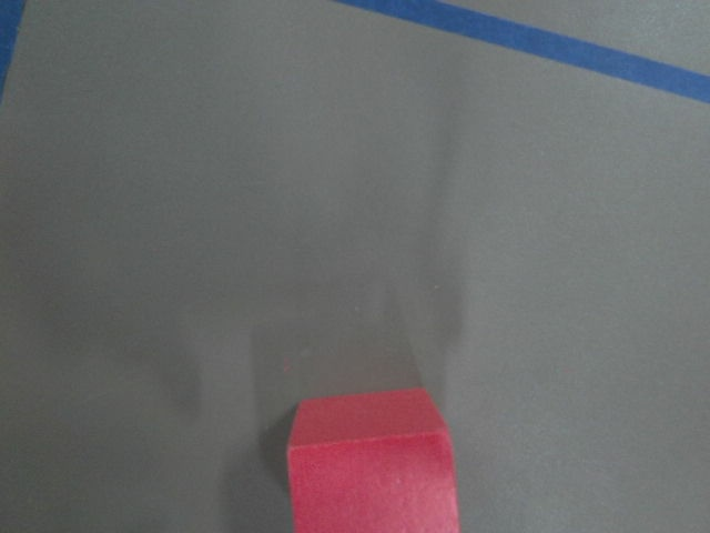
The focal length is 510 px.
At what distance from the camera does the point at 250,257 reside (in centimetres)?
19.8

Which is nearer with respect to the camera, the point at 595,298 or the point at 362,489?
the point at 362,489

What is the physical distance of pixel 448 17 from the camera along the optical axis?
19.5 centimetres

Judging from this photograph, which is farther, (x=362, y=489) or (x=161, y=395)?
(x=161, y=395)

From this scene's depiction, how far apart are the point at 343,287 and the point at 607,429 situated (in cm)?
11.8

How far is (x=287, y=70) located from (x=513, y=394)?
152mm

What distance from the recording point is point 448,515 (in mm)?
151

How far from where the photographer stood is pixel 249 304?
19.9 cm

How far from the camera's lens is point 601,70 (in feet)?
0.64

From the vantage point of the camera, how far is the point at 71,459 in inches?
7.88

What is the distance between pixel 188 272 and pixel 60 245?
0.163 feet

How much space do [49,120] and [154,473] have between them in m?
0.14

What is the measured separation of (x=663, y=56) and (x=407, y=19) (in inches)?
3.91

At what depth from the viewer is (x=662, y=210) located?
0.651 feet

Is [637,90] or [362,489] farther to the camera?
[637,90]

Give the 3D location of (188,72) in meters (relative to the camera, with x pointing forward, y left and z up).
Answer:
(0.195, 0.063, 0.074)

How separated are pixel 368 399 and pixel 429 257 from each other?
2.30 inches

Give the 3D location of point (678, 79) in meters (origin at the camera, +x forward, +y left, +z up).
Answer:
(0.196, -0.124, 0.073)

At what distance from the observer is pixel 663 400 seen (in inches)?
7.96

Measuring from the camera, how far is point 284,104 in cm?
19.6

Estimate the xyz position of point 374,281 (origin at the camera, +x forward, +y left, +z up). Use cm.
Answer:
(19.9, -0.7, -0.5)
